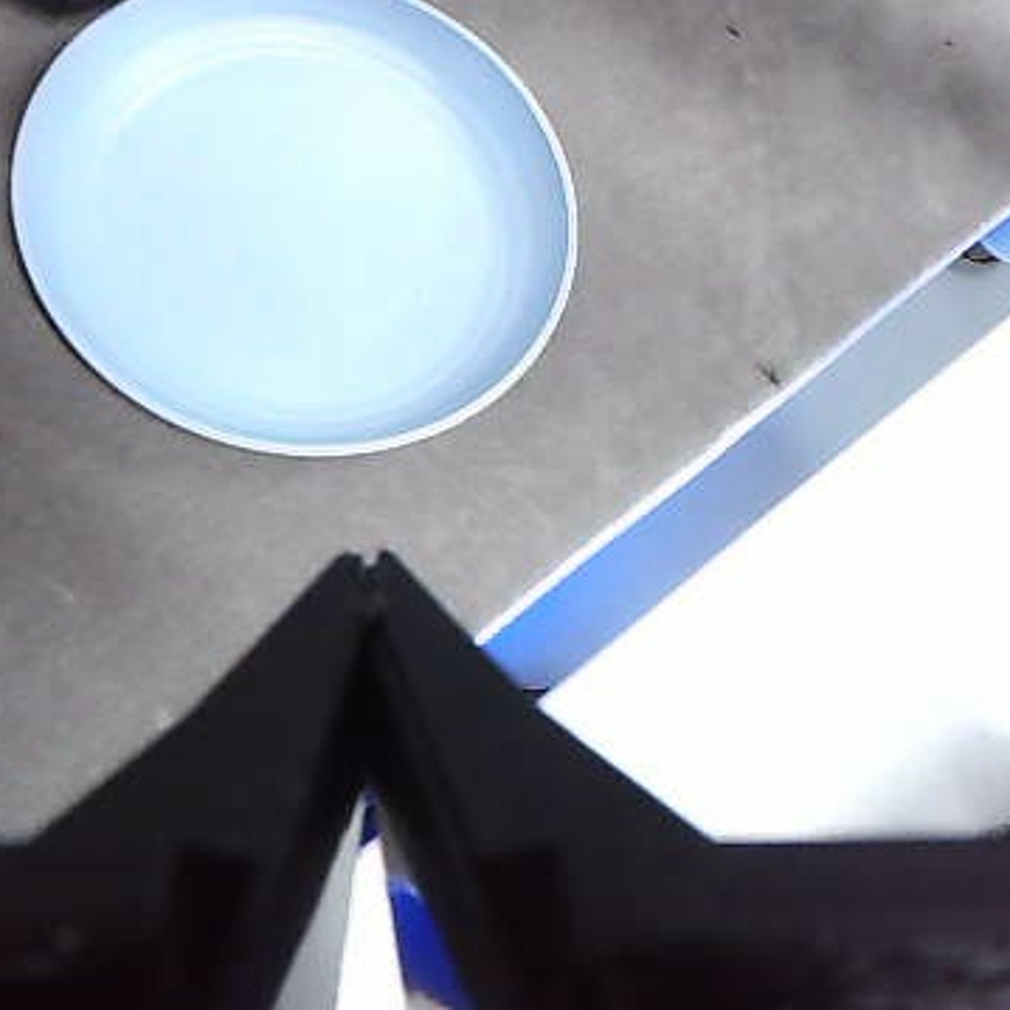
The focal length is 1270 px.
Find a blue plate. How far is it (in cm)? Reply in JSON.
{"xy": [296, 195], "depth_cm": 46.5}
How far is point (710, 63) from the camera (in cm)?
53.0
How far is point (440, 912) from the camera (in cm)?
8.5
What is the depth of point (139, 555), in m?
0.404
